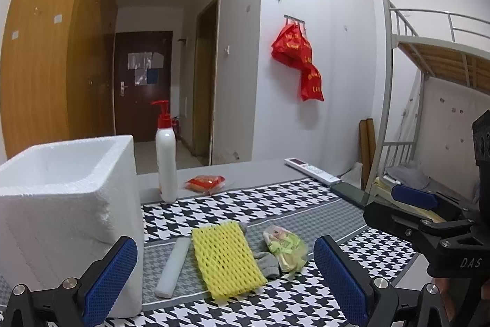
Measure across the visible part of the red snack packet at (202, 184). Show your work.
Real size ~ 8.7 cm
Edges: (185, 184), (223, 184)
Size in pixels = 223 - 185 = 38 px
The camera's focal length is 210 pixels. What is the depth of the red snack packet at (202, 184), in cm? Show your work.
Depth = focal length * real size / size in pixels = 210 * 8.7 / 38 = 48.1 cm
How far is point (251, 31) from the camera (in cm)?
130.2
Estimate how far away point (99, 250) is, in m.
0.139
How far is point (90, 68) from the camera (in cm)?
153.4
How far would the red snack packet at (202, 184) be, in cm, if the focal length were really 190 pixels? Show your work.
Depth = focal length * real size / size in pixels = 190 * 8.7 / 38 = 43.5 cm
